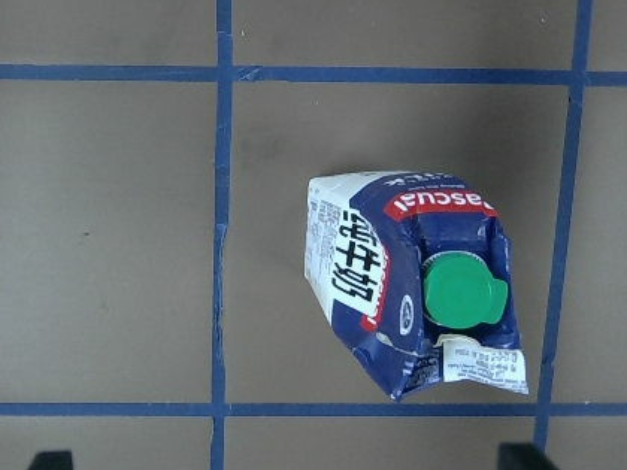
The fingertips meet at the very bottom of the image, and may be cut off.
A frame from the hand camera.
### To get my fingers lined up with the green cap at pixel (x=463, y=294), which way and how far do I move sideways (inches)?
Looks like 3.4 in to the right.

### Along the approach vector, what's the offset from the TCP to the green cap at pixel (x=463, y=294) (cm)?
The green cap at pixel (x=463, y=294): 13.2 cm.

